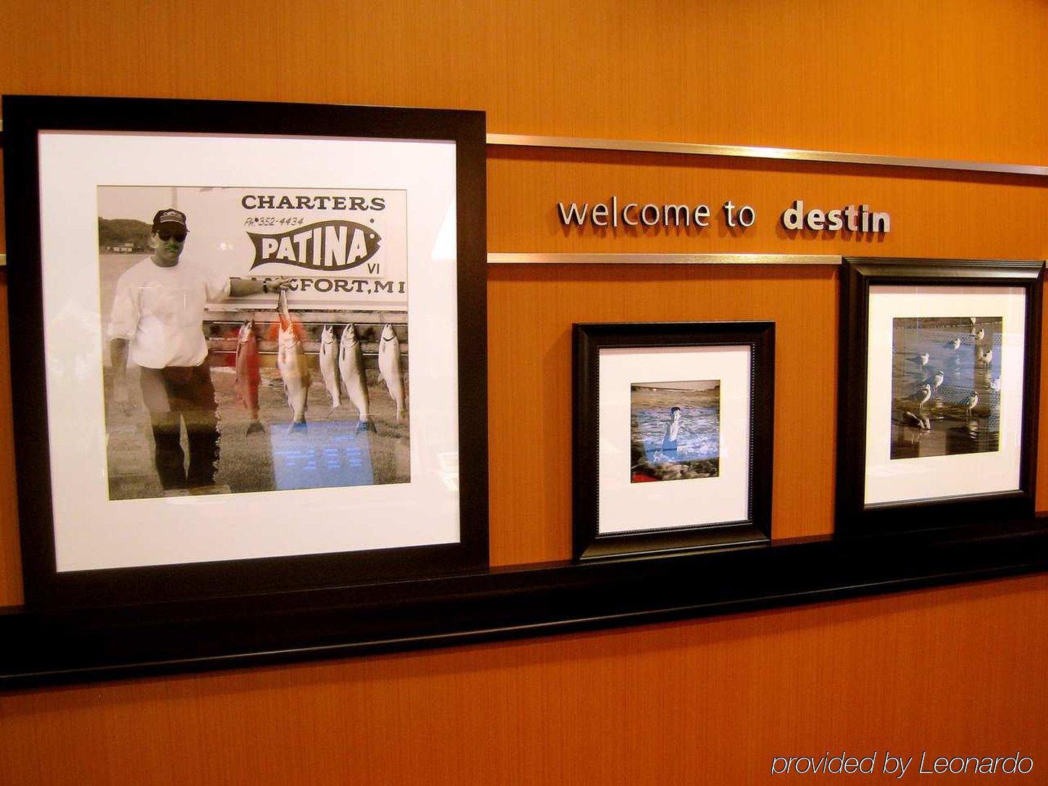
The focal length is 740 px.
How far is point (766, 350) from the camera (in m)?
1.14
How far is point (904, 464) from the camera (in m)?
1.23
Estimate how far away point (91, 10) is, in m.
0.96
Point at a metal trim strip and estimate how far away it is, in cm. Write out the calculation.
Position in the image: (664, 260)
Edge pixels: (488, 257), (839, 260)
Size in the image = √((839 − 488)² + (260 − 257)²) = 351 px
Physical size ≈ 54.0 cm
Distance from the camera = focal length × physical size / size in the image = 740 × 54.0 / 351 = 113.8 cm
